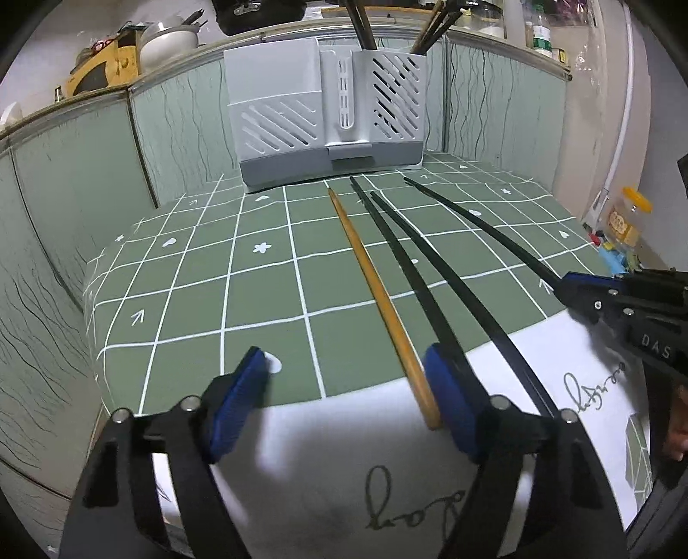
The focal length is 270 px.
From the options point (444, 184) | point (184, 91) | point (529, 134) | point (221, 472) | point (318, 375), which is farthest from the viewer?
point (529, 134)

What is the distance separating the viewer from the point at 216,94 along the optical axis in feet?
1.631

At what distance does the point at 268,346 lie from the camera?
0.426 ft

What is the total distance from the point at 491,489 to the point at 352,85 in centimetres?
34.0

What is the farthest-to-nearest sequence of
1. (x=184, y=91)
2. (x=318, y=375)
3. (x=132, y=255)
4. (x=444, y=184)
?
1. (x=184, y=91)
2. (x=444, y=184)
3. (x=132, y=255)
4. (x=318, y=375)

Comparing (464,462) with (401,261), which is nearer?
(464,462)

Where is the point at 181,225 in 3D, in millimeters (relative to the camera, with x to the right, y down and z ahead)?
(-175, -65, 242)

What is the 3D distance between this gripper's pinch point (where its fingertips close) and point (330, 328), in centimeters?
1.6

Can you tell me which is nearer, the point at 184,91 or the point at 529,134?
the point at 184,91

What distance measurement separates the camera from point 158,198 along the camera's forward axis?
0.680m

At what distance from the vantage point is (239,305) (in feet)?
0.497

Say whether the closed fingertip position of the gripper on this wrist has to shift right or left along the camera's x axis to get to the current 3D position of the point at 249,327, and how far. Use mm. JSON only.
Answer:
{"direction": "left", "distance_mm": 52}

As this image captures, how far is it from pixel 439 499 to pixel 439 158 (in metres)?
0.441

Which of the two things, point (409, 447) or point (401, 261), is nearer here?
point (409, 447)

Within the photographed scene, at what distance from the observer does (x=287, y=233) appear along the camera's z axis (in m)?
0.207

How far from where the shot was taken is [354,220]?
21.7cm

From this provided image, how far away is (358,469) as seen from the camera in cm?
8.3

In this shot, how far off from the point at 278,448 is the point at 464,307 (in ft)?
0.398

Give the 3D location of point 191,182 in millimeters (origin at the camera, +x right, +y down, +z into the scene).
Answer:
(-460, -311, 661)

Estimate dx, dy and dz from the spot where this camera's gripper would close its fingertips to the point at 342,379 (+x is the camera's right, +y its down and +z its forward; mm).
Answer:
(0, 8, -15)

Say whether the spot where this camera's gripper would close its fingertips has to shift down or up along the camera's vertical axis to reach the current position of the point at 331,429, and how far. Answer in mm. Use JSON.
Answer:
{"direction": "down", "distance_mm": 25}

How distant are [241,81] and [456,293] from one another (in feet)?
1.000

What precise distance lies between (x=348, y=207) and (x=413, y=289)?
0.385ft

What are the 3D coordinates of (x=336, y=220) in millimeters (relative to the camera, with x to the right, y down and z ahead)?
(-6, -54, 218)

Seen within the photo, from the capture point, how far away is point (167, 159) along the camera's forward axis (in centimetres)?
59.9

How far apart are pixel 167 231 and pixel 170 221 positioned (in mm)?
26

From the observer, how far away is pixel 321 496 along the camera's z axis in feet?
0.245
